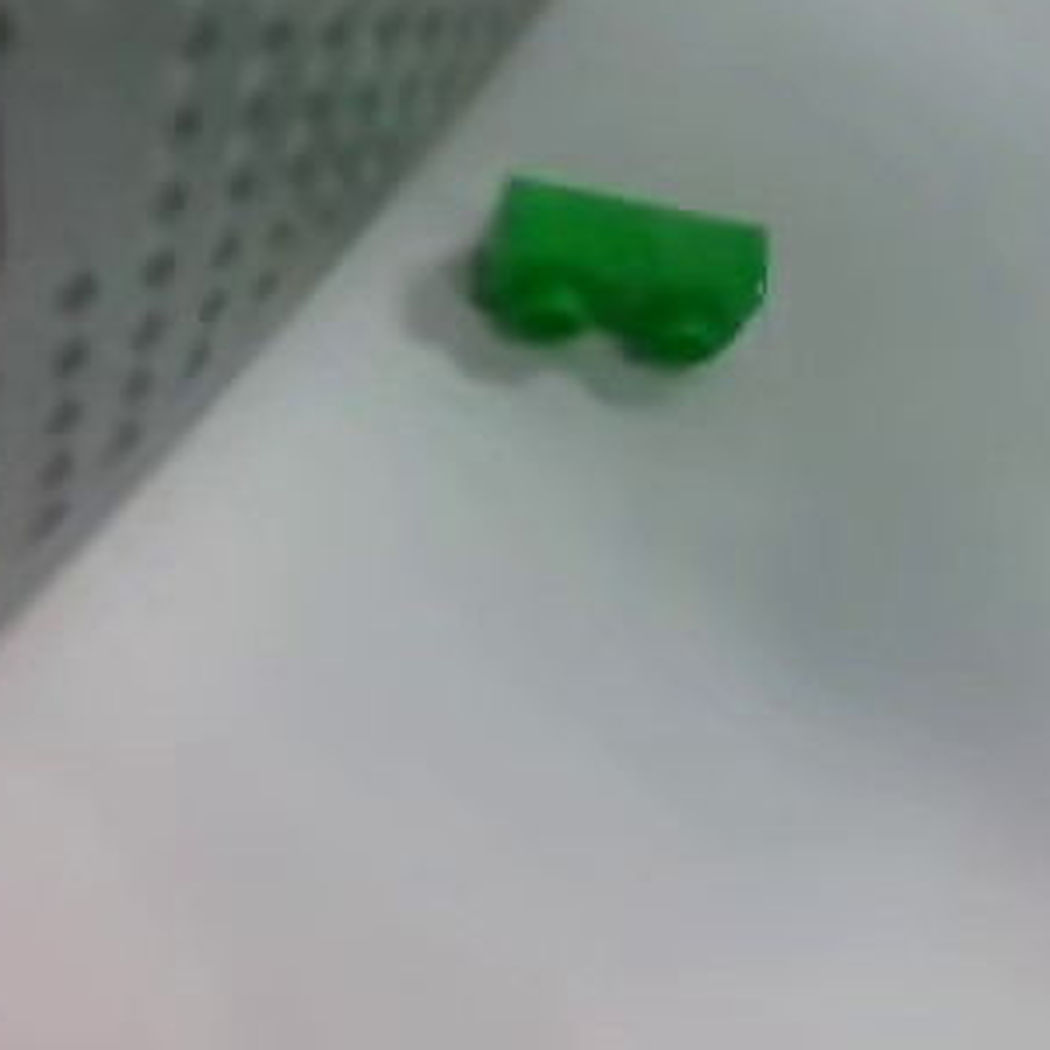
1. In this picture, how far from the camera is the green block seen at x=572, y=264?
23.8 cm from the camera.
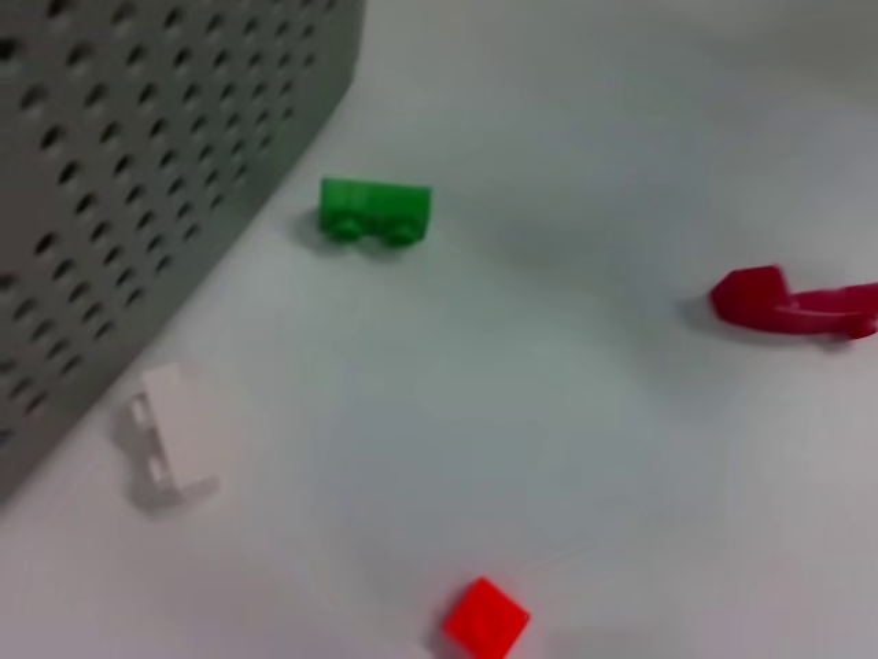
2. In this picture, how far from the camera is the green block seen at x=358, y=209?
23.3 cm from the camera.
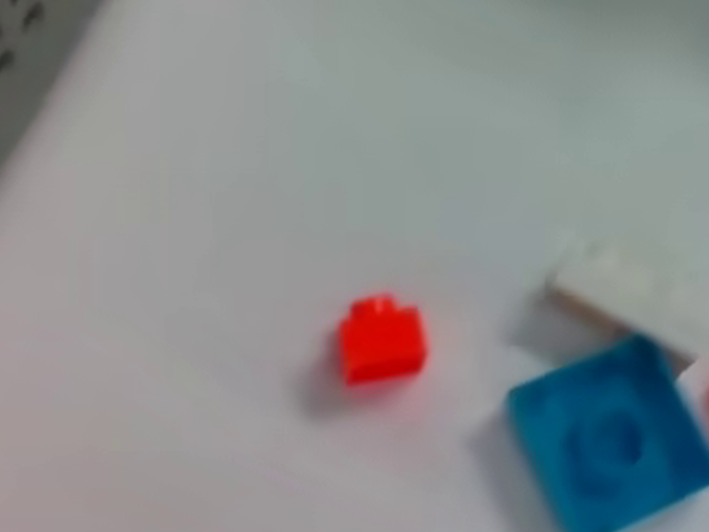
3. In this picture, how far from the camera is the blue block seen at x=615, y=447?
25.3 cm from the camera.
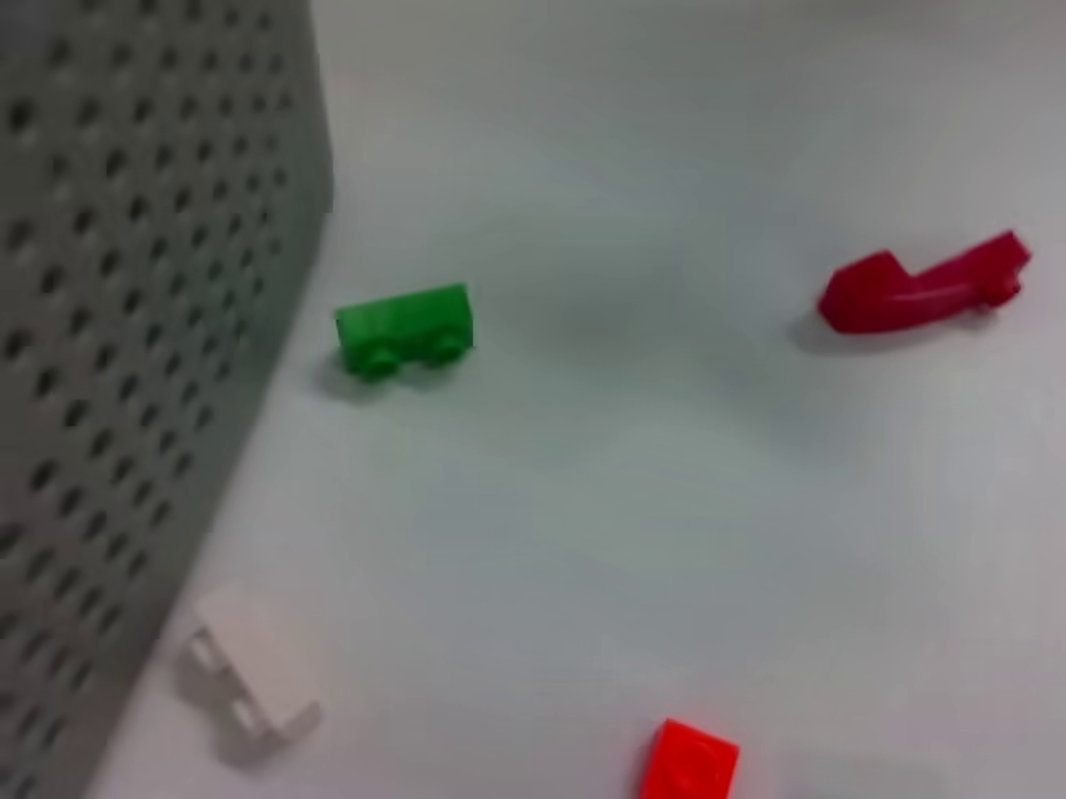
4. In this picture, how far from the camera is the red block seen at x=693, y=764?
19.8 cm from the camera.
